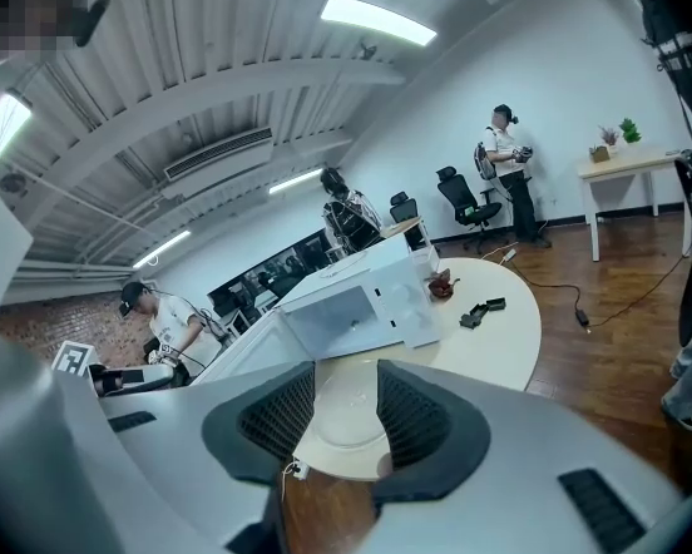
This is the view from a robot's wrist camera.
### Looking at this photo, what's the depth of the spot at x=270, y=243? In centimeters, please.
411.4 cm.

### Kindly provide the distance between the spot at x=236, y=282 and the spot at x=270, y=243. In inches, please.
45.5 in.

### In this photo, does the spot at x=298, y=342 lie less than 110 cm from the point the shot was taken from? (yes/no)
Yes.

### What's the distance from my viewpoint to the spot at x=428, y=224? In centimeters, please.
318.5 cm.

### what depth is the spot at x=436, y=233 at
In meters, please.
3.155 m.

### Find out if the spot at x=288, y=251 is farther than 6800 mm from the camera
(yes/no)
No.

